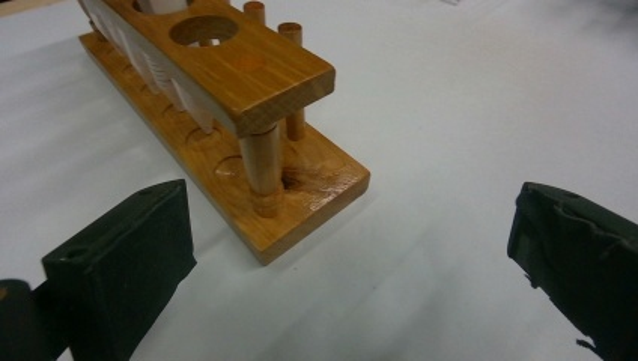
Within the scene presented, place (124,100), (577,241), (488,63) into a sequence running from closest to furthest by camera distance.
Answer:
(577,241)
(124,100)
(488,63)

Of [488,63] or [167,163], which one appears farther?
[488,63]

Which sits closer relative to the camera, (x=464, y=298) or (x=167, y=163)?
(x=464, y=298)

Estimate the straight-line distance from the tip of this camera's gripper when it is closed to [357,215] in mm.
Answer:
52

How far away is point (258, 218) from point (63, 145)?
0.140 meters

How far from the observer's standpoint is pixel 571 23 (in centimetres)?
30.2

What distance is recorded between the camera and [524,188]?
7.9 centimetres

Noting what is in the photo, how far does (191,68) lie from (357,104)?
5.62 inches

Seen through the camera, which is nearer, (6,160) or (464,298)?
(464,298)

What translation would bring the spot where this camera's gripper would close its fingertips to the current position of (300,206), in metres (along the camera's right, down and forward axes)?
(-0.018, 0.004, 0.035)

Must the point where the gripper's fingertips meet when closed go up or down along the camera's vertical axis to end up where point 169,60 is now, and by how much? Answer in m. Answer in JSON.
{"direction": "up", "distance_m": 0.045}

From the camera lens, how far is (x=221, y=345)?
0.125 metres

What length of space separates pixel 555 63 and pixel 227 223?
0.278 metres

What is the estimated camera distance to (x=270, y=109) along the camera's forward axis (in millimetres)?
88

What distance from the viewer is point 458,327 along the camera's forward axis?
5.12 inches

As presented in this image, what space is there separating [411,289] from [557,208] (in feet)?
0.268

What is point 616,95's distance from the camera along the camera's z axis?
231 mm

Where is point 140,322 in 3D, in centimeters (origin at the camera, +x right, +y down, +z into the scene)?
(-3.7, 3.0, 6.8)

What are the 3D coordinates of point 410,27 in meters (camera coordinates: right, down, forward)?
(0.082, -0.139, 0.294)

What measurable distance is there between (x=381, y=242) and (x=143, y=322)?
0.357ft

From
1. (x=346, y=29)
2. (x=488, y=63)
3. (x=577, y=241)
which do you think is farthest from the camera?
(x=346, y=29)

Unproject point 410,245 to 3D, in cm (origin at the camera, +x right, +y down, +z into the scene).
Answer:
(4.3, 3.0, 15.4)

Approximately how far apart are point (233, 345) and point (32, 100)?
221mm

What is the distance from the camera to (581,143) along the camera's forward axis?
0.198m

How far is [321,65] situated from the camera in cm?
9.6

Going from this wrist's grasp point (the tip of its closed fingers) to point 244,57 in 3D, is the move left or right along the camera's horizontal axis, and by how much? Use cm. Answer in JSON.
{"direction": "left", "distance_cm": 3.2}

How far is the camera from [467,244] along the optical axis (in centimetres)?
15.4
